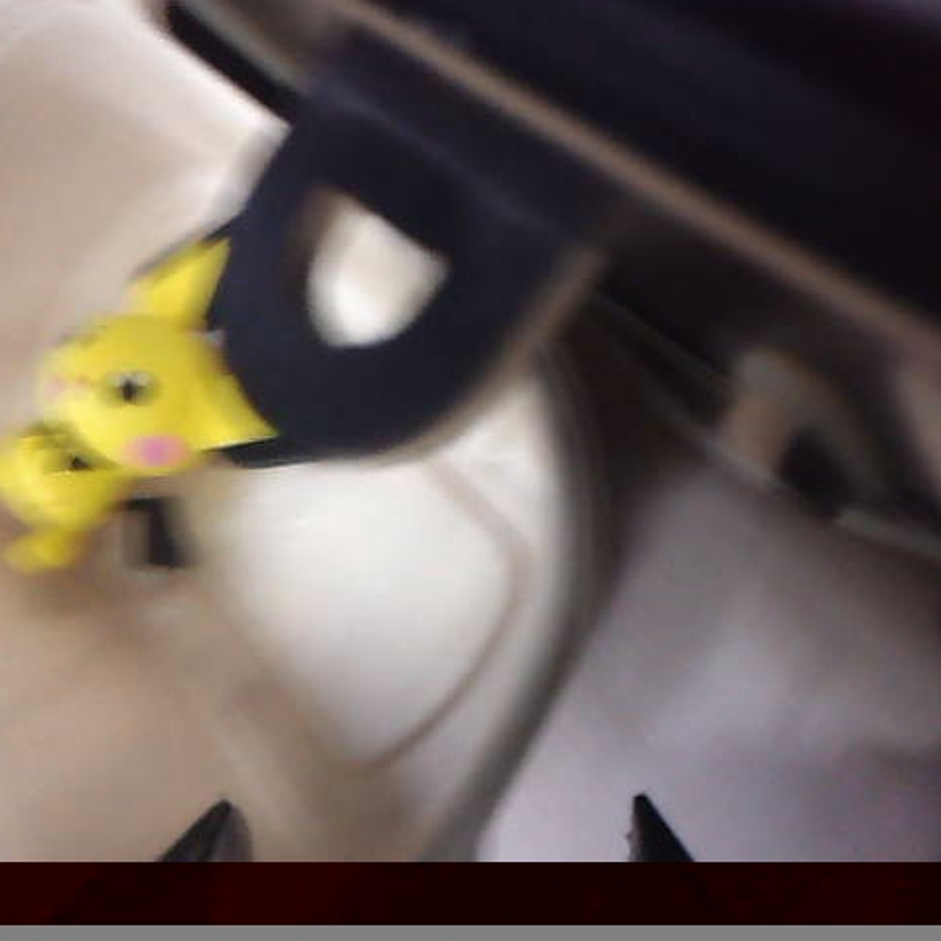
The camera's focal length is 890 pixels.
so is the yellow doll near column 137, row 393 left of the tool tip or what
Yep.
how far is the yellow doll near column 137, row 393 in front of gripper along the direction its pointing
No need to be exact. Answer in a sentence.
Projected onto the approach axis, the distance from the fingertips to the yellow doll near column 137, row 393 comes to 9 centimetres.
